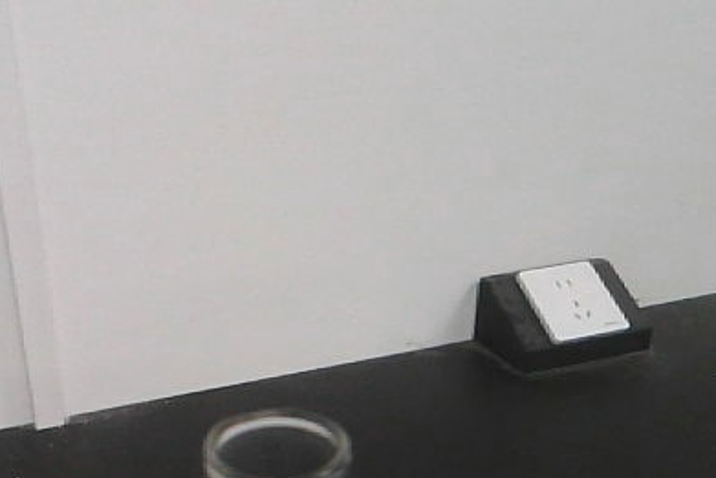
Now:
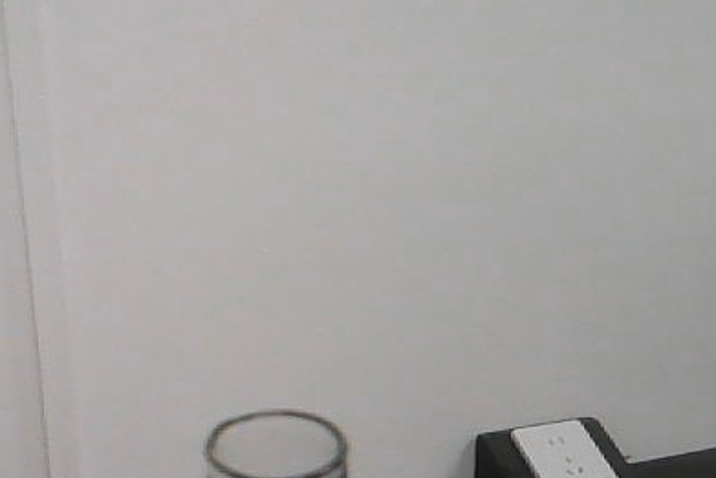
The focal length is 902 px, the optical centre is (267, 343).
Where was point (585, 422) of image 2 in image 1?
[594, 263]
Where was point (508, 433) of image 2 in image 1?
[513, 276]
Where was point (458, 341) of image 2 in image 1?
[464, 175]
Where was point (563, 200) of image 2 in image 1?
[588, 12]
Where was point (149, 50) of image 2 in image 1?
out of view
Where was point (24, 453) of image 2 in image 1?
out of view
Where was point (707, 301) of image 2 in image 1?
out of view
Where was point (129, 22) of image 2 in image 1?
out of view
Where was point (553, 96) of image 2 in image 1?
out of view
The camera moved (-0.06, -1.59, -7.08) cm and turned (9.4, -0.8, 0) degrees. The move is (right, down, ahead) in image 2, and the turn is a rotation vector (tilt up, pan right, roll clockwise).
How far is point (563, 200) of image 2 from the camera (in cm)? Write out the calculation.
Same point in image 1: (588, 12)
Lens distortion: small
Corrected for the turn = (588, 12) rotated by (-9.4, 0.8, 0) degrees = (588, 171)
Disparity in y = 171 − 200 = -29 px
Pixels from centre = 171 − 343 = -172 px
Depth = (focal length × move down − pixels from centre × move ahead) ÷ disparity = (902 × (-1.59) − (-172) × (-7.08)) ÷ (-29) = (-1434.18 − 1217.76) ÷ (-29) = -2651.94 ÷ (-29) = 91.4 cm
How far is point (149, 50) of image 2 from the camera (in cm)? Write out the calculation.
Same point in image 1: out of view, so can't triangulate
Depth ≈ 75.0 cm
